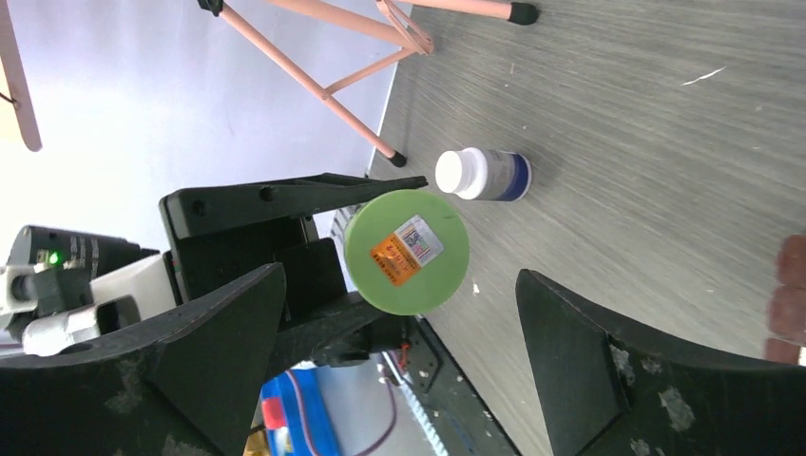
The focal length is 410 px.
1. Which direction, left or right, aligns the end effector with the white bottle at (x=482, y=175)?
right
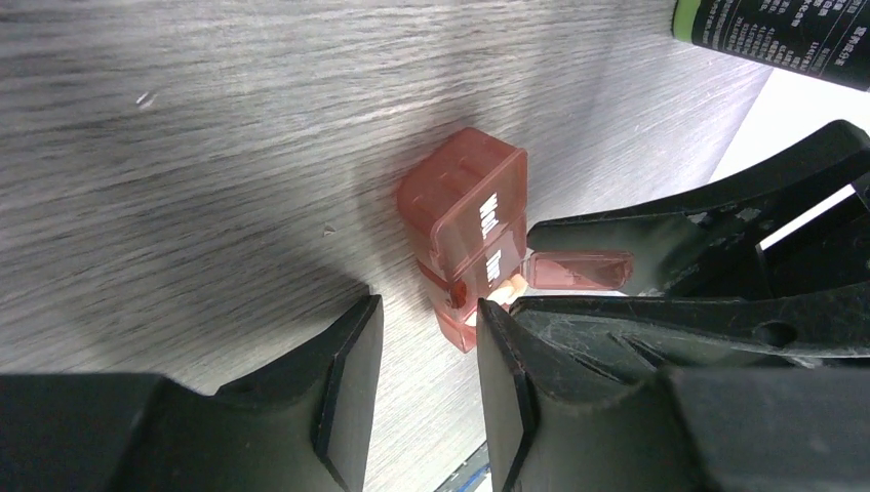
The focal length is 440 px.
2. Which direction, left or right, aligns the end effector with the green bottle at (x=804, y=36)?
right
